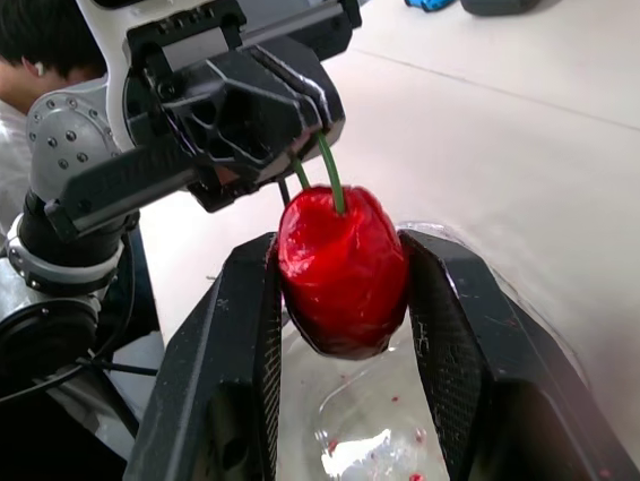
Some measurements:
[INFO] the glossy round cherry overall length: 3.4 cm
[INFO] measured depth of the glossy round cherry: 7.7 cm
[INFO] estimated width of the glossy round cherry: 2.3 cm
